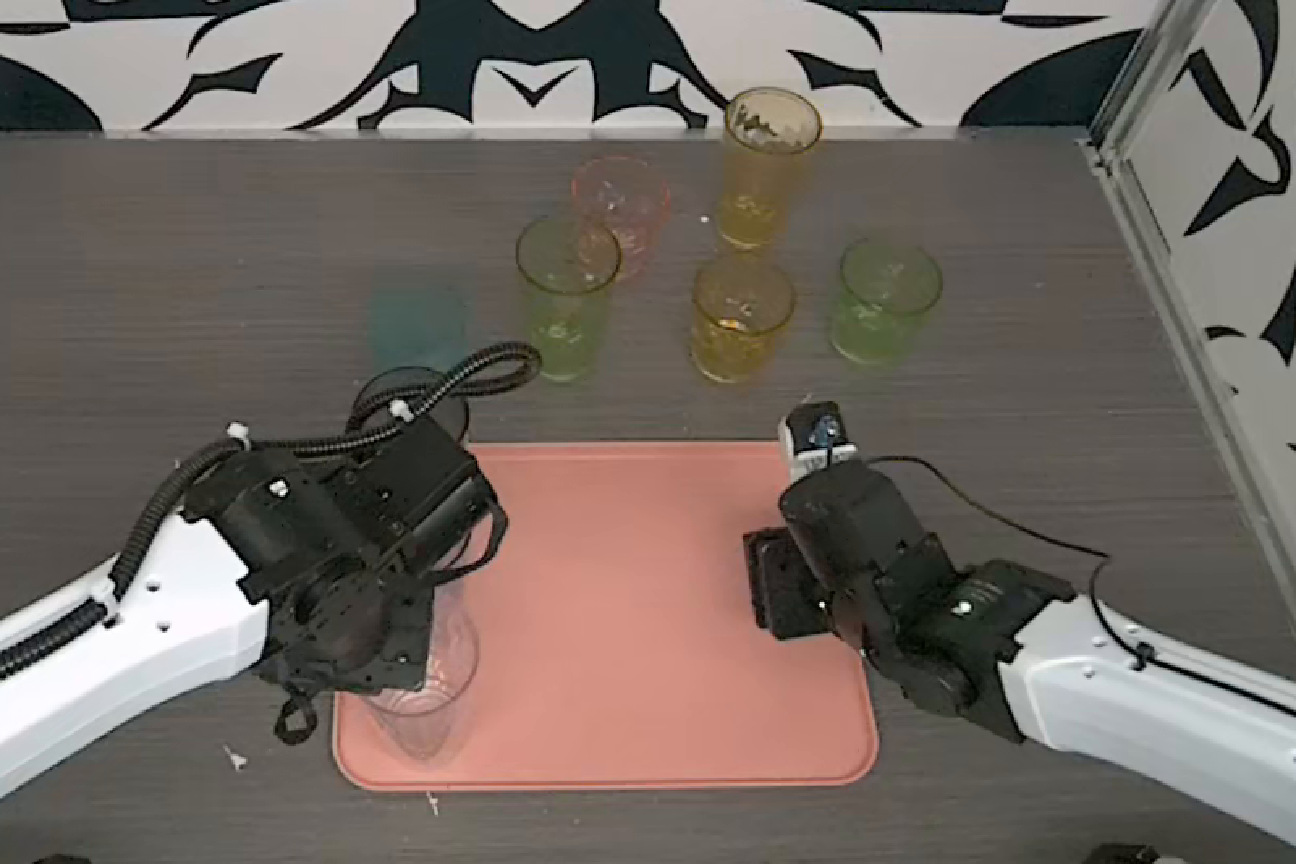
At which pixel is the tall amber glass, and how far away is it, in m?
(762, 188), 1.166 m
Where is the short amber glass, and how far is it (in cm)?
(732, 338), 108.3 cm
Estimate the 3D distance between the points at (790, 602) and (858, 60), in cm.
62.7
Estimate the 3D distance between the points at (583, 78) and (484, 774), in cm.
67.6
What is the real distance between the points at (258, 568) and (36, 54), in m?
0.836
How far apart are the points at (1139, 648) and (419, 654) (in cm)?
36.5
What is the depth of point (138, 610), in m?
0.494
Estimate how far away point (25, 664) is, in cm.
46.0
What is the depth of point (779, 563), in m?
0.798
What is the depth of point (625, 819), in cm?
83.3
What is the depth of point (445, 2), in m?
1.169
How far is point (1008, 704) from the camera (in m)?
0.606
